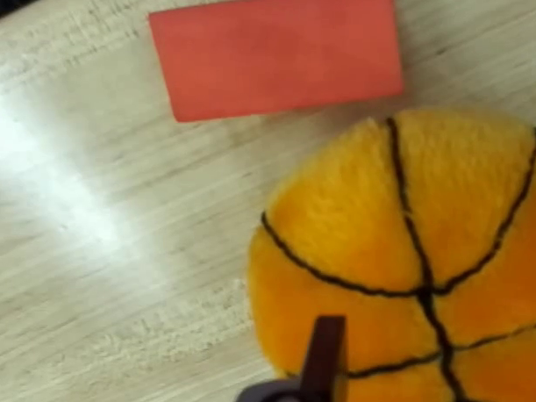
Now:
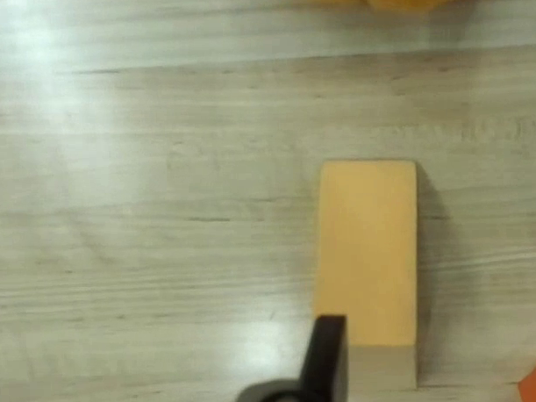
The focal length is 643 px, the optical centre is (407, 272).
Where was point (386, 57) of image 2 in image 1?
hidden
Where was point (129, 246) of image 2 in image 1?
out of view
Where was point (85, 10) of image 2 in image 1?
out of view
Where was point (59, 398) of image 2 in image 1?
out of view
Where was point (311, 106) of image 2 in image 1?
out of view
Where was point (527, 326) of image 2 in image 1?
out of view
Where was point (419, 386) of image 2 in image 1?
out of view
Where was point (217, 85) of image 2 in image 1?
out of view
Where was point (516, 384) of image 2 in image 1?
out of view
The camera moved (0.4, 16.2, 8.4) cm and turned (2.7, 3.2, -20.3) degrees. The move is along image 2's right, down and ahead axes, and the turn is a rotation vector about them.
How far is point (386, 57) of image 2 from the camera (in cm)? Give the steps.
Same point in image 1: hidden, so can't triangulate
Estimated depth ~ 24.2 cm
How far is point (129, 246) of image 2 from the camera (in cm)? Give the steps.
Same point in image 1: out of view, so can't triangulate
Estimated depth ~ 27.2 cm
